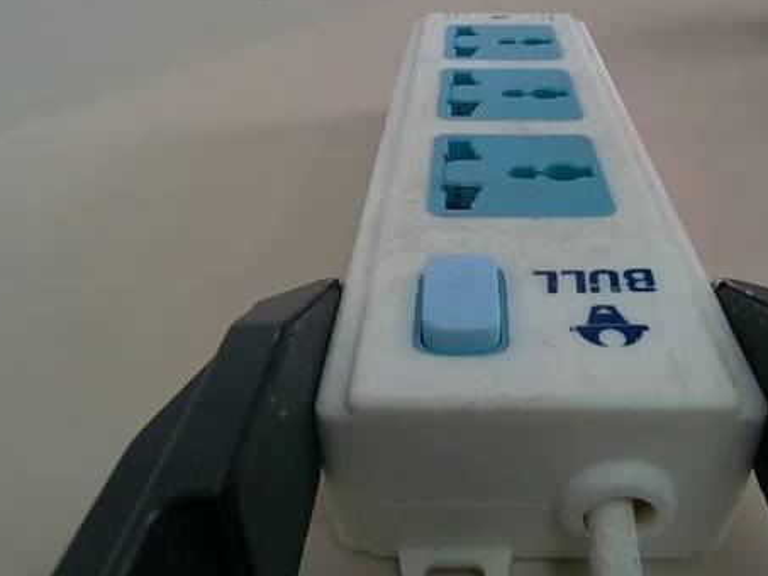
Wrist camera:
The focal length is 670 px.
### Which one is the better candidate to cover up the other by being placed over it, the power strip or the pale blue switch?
the power strip

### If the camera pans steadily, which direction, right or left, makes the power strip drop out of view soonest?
left

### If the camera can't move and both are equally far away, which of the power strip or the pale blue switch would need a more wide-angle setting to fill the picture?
the power strip

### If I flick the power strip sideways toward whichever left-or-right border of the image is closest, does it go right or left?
right

